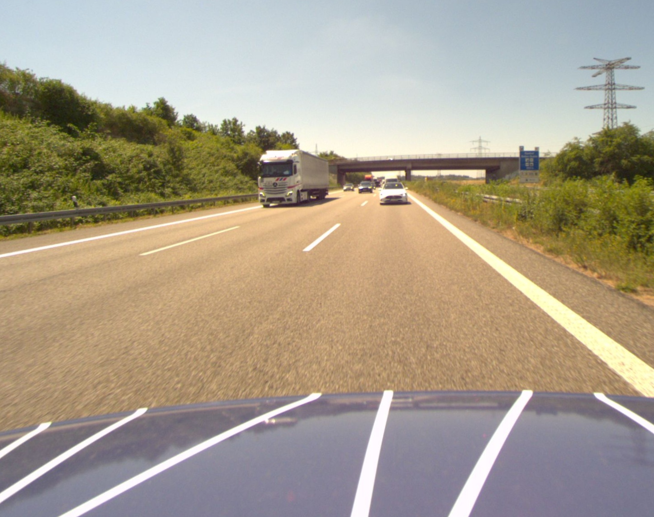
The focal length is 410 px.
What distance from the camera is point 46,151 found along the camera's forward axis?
930 inches

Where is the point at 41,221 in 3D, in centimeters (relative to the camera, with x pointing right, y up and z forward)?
(-1036, 154, 1701)

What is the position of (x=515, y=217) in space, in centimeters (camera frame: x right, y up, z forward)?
(606, 128, 1233)

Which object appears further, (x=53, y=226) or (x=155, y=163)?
(x=155, y=163)

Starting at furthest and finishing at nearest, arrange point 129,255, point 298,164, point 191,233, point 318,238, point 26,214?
point 298,164 → point 26,214 → point 191,233 → point 318,238 → point 129,255

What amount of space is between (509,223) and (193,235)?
10.5 metres

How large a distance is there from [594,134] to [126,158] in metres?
78.3

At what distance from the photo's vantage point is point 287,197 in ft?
92.9

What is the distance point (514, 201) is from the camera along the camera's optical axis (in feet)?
42.3

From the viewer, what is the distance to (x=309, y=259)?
9.19m

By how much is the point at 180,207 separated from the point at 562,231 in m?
26.7

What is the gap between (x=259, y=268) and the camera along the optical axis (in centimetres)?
860

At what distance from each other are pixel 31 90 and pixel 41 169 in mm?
12304

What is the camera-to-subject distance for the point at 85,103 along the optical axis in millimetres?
32629

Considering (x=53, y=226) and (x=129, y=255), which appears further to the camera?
(x=53, y=226)

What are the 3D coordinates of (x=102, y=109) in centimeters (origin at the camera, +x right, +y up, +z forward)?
(-1933, 1328, 3763)

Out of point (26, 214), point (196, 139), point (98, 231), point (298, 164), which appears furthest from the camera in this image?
point (196, 139)

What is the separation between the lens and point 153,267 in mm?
9383

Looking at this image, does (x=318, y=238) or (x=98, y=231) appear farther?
(x=98, y=231)

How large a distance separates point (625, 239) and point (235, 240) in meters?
10.2

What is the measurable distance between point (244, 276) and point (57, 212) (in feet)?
54.2

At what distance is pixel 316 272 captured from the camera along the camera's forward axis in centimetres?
785

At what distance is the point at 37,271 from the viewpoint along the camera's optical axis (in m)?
9.83
